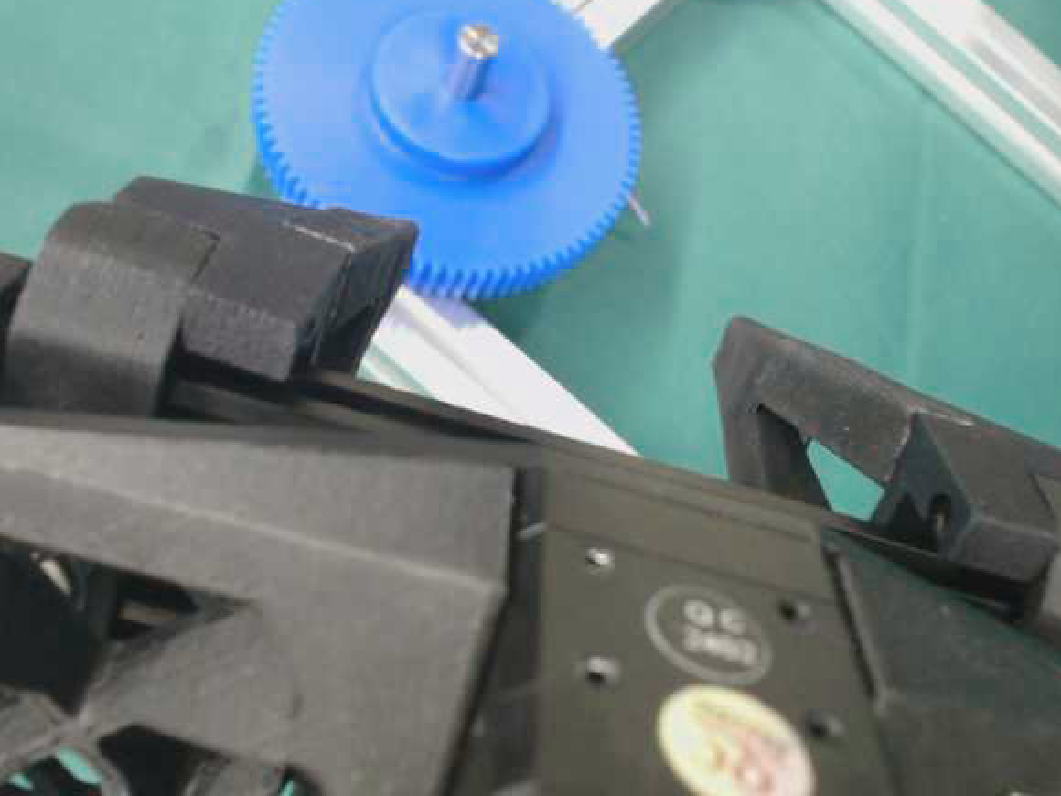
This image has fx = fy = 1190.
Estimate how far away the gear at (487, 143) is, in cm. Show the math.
Real span ≈ 11.8 cm
Edges: (282, 1), (610, 229)
Span in the image = √((610 − 282)² + (229 − 1)²) = 399 px
Depth = focal length × real span / span in the image = 1190 × 11.8 / 399 = 35.2 cm
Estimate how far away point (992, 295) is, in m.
0.43
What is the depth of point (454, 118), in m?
0.34
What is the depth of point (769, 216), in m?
0.42
